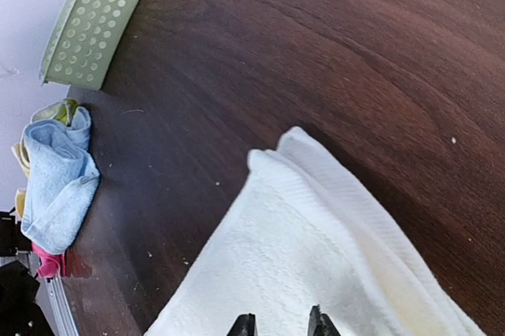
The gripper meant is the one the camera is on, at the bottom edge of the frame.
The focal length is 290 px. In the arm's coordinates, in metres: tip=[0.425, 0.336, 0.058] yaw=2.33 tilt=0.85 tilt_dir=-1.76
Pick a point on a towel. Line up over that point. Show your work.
Towel: pixel (63, 179)
Spot straight below the gripper: (320, 310)
Offset right in the picture ≈ -0.320 m
Offset up in the picture ≈ 0.096 m
Picture right, in the arm's axes = (cos(yaw), sin(yaw)) = (cos(2.33), sin(2.33)) = (-0.688, 0.725)
Picture up, in the arm's axes = (-sin(yaw), cos(yaw)) = (-0.725, -0.688)
Move = offset right * picture right + offset up * picture up = -0.320 * (-0.688, 0.725) + 0.096 * (-0.725, -0.688) = (0.151, -0.298) m
Goal = tip + move = (0.425, 0.336) + (0.151, -0.298) = (0.576, 0.038) m
Distance to move = sqrt(0.151^2 + (-0.298)^2) = 0.334 m
Lined up to begin with (within 0.02 m)? 0.334 >= 0.02, so no
